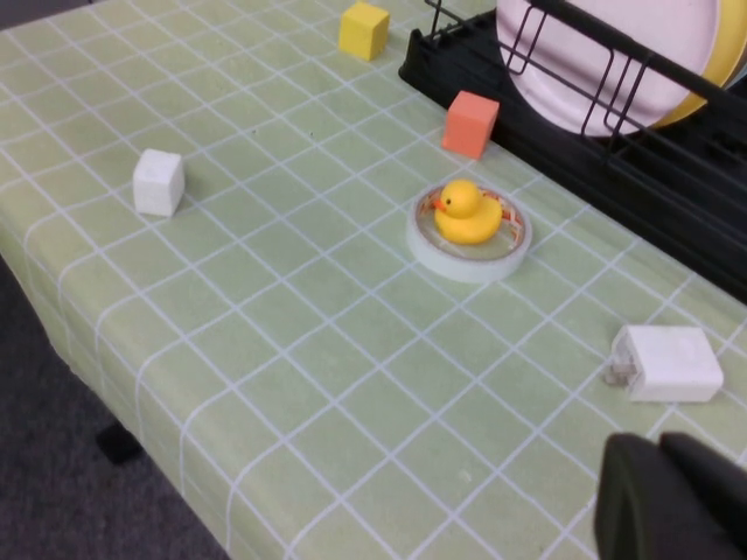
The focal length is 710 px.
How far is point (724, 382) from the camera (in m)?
0.47
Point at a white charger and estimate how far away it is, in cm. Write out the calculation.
Pixel: (668, 363)
Opposite edges: (607, 363), (718, 363)
Apparent span = 718 - 607 = 111 px
True span ≈ 6.8 cm
Distance = focal length × true span / apparent span = 710 × 6.8 / 111 = 43.5 cm
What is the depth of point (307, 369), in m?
0.44
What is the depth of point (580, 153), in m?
0.57
